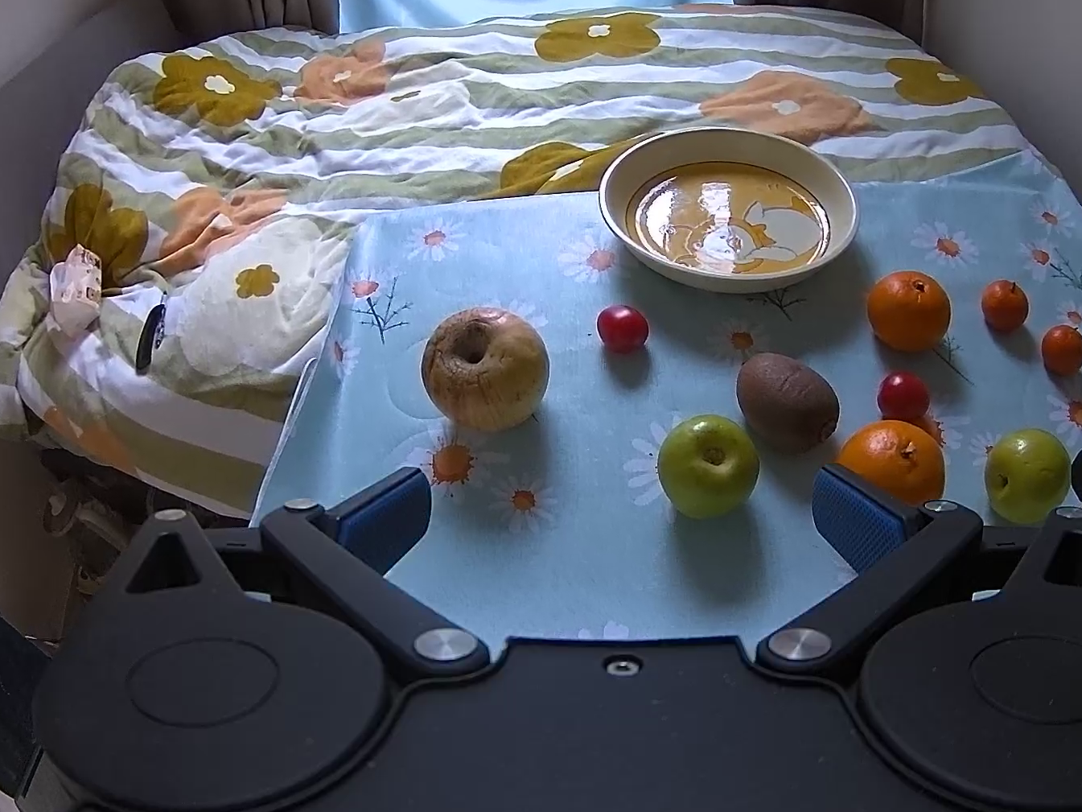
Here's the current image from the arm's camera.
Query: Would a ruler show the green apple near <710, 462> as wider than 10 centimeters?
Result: No.
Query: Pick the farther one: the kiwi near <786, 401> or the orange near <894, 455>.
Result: The kiwi.
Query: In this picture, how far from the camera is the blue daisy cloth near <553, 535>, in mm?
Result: 305 millimeters.
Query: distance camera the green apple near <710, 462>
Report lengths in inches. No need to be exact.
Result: 11 inches.
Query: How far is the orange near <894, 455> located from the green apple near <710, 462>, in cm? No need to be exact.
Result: 9 centimeters.
